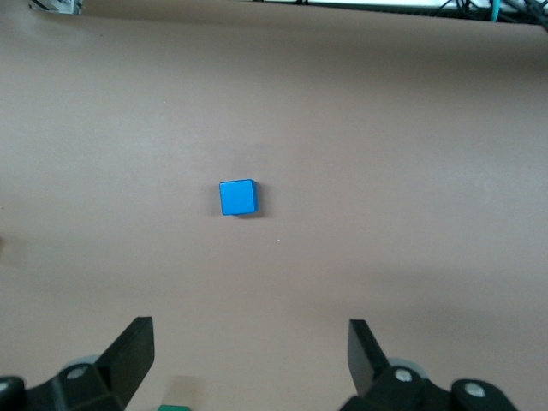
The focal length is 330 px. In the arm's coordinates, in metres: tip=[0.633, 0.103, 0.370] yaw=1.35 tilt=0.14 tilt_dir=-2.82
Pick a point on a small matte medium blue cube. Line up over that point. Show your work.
Small matte medium blue cube: pixel (238, 194)
Where the gripper would land: (284, 245)
Gap right in the picture ≈ -0.065 m
Gap up in the picture ≈ 0.080 m
Picture right, in the arm's axes = (cos(yaw), sin(yaw)) = (cos(1.35), sin(1.35)) = (0.219, 0.976)
Picture up, in the arm's axes = (-sin(yaw), cos(yaw)) = (-0.976, 0.219)
Move = gap right × picture right + gap up × picture up = -0.065 × (0.219, 0.976) + 0.080 × (-0.976, 0.219) = (-0.092, -0.046) m
Goal = tip + move = (0.633, 0.103) + (-0.092, -0.046) = (0.541, 0.057) m
Length of the move = √((-0.092)² + (-0.046)²) = 0.103 m
Lined up before moving (within 0.02 m)? 0.103 ≥ 0.02, so no
